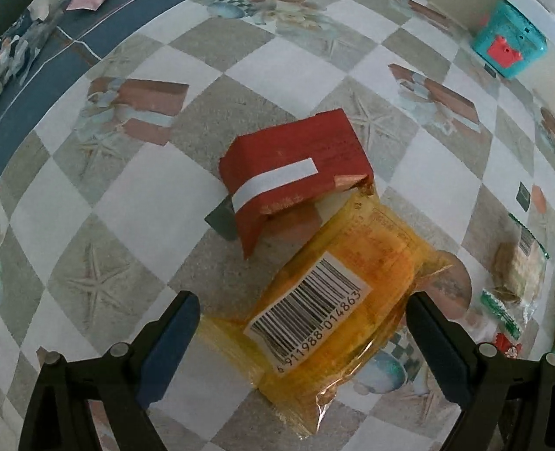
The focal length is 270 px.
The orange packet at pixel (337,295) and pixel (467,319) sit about 11.2 cm from each other.
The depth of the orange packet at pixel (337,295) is 9.7 cm.
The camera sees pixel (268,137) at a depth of 12.1 cm.
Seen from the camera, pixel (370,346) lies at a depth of 9.5 cm.
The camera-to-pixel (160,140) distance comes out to 14.5 cm.
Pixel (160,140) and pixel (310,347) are 13.8 cm apart.
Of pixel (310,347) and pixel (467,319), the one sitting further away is pixel (467,319).
